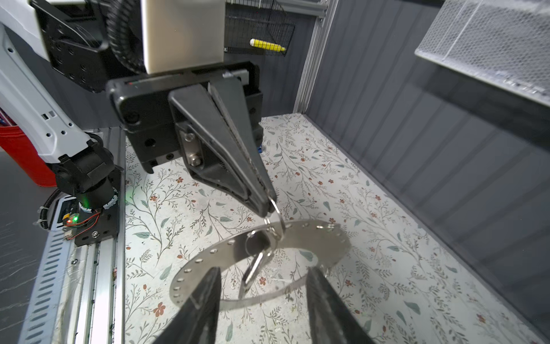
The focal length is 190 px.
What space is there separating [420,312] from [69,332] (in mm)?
620

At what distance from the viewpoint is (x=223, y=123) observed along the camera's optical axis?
11.0 cm

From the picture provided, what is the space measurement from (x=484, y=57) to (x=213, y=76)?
1.575 ft

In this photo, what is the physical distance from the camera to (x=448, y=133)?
0.483 metres

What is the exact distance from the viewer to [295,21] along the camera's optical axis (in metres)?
0.703

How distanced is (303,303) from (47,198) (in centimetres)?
60.3

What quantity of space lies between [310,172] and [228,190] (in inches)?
21.11

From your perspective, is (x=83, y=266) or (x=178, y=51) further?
(x=83, y=266)

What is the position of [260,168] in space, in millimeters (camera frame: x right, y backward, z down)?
(-2, -105, 1)

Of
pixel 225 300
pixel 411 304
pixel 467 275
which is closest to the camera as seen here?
pixel 225 300

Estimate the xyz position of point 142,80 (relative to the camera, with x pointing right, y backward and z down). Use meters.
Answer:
(-0.073, -0.115, -0.048)

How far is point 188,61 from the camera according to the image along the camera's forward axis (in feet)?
0.426

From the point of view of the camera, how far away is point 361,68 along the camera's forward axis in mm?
653

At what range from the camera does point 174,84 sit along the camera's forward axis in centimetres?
11.4

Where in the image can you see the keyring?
(315, 238)

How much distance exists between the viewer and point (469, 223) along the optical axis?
48.1 centimetres

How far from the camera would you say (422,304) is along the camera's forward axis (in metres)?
0.397

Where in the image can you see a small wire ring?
[275,205]

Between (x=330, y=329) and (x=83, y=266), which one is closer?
(x=330, y=329)
